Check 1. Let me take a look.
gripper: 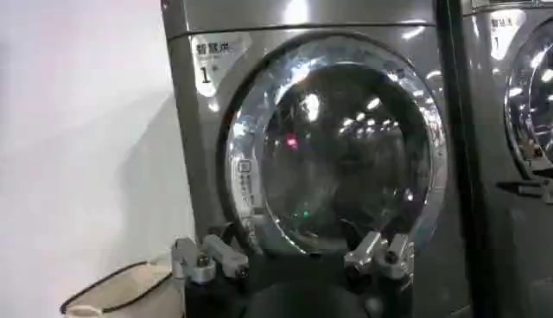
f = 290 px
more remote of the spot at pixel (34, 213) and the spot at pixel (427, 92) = spot at pixel (34, 213)
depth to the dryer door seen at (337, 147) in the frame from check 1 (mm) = 643
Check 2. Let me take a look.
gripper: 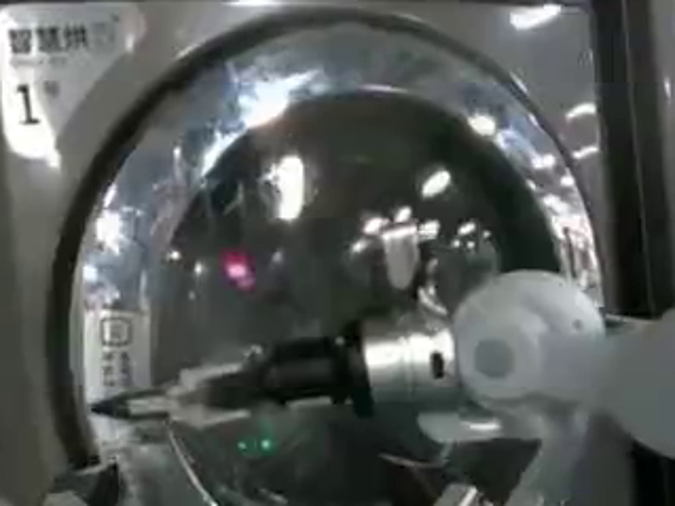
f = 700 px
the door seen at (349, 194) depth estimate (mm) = 663
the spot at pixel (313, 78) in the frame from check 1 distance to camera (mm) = 610
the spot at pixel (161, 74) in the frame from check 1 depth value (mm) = 1282
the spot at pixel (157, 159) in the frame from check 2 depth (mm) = 572
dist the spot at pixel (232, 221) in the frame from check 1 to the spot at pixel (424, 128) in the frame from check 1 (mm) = 471
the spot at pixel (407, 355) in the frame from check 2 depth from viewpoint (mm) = 462
